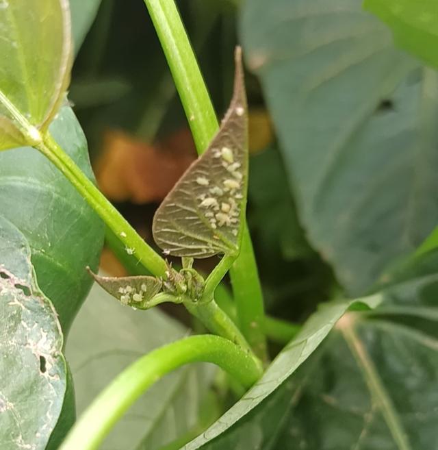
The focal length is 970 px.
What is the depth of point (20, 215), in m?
0.142
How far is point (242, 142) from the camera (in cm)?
11.0
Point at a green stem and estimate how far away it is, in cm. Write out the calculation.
Location: (102, 207)
Endpoints: (44, 137), (163, 275)
Size in pixels = √((163 − 44)² + (275 − 137)²) = 182 px
Real size ≈ 2.4 cm
Distance = focal length × real size / size in pixels = 970 × 2.4 / 182 = 12.8 cm
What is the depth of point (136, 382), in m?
0.120
